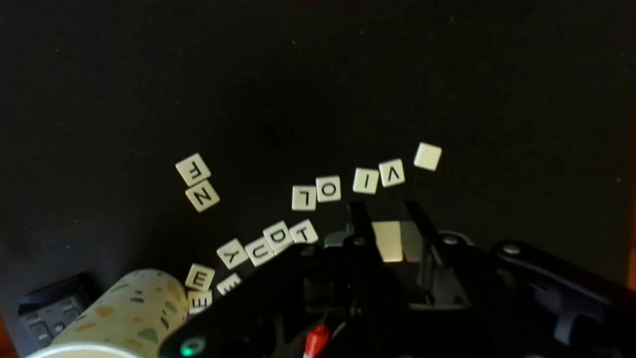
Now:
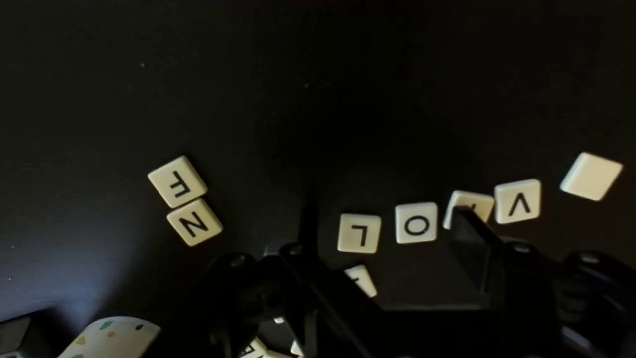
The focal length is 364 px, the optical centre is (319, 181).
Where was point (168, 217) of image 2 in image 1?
[186, 192]
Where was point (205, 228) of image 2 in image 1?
[210, 199]
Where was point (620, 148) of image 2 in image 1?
[439, 139]
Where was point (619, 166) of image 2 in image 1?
[440, 149]
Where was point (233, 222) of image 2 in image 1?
[226, 194]
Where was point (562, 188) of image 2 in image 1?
[414, 163]
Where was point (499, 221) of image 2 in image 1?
[383, 184]
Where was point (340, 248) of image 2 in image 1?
[293, 207]
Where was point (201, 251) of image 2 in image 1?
[205, 216]
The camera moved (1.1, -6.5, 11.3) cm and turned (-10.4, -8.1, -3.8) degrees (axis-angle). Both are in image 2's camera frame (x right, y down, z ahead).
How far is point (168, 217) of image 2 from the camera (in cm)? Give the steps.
In image 1: (186, 192)
Lens distortion: small
Corrected for the turn = (186, 192) rotated by (10.4, 8.1, 3.8) degrees = (242, 119)
Parallax in y = 119 - 217 = -98 px
Pixels from centre = 119 - 181 = -62 px
Depth = (focal length × move down - pixels from centre × move ahead) / parallax = (364 × (-6.5) - (-62) × 11.3) / (-98) = (-2366 - (-700.6)) / (-98) = -1665.4 / (-98) = 17.0 cm
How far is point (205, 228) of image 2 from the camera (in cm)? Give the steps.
In image 1: (210, 199)
Lens distortion: small
Corrected for the turn = (210, 199) rotated by (10.4, 8.1, 3.8) degrees = (265, 128)
Parallax in y = 128 - 228 = -100 px
Pixels from centre = 128 - 181 = -53 px
Depth = (focal length × move down - pixels from centre × move ahead) / parallax = (364 × (-6.5) - (-53) × 11.3) / (-100) = (-2366 - (-598.9)) / (-100) = -1767.1 / (-100) = 17.7 cm
